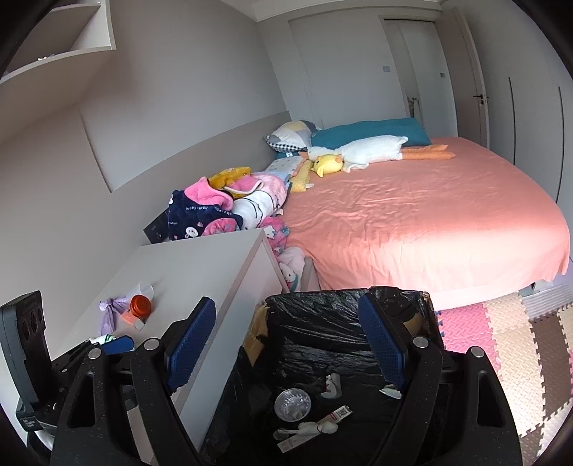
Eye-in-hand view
From the viewpoint of this photo, the round foil lid at (293, 402) is 38.0 cm away.
From where the picture was taken, the black bag at (322, 305) is about 39.8 cm away.
Looking at pixel (256, 138) and pixel (331, 199), what sits nearer the lens is pixel (331, 199).
The purple bag at (109, 314) is at a depth of 35.3 cm.
The camera sees the orange cap at (140, 305) at a depth of 32.5 cm.
